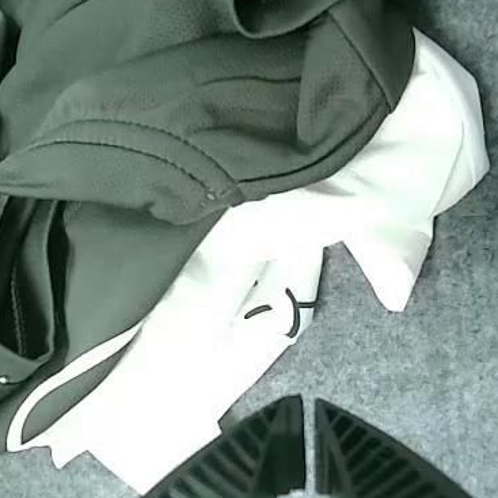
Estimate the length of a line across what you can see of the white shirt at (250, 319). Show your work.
Physical size ≈ 18.1 cm
Endpoints: (100, 461), (479, 106)
Size in pixels = √((479 − 100)² + (461 − 106)²) = 519 px
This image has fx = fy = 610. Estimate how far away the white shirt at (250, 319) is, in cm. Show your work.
Depth = focal length × physical size ÷ size in pixels = 610 × 18.1 ÷ 519 = 21.3 cm
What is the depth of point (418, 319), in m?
0.214
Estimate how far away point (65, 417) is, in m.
0.212
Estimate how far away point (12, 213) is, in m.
0.207
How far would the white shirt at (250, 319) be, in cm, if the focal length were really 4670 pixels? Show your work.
Depth = focal length × physical size ÷ size in pixels = 4670 × 18.1 ÷ 519 = 162.9 cm
